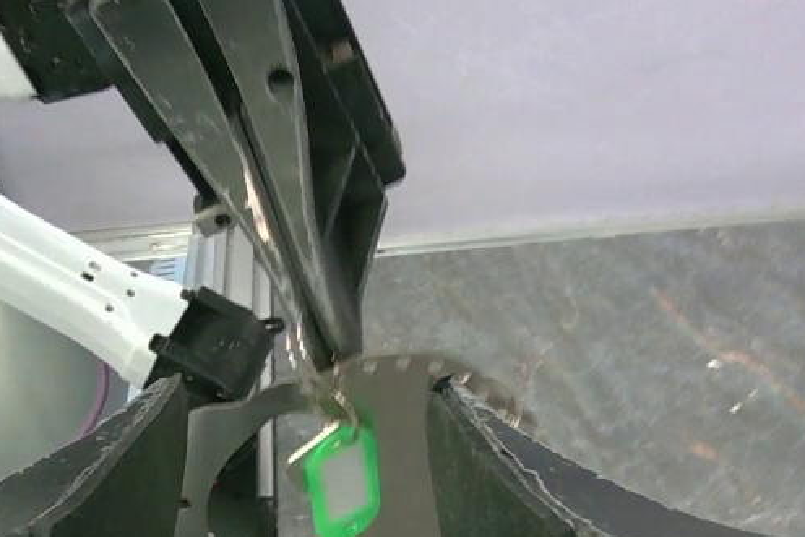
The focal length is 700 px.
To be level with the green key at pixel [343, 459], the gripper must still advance 0.8 cm.
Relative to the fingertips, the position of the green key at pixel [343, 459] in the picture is lower.
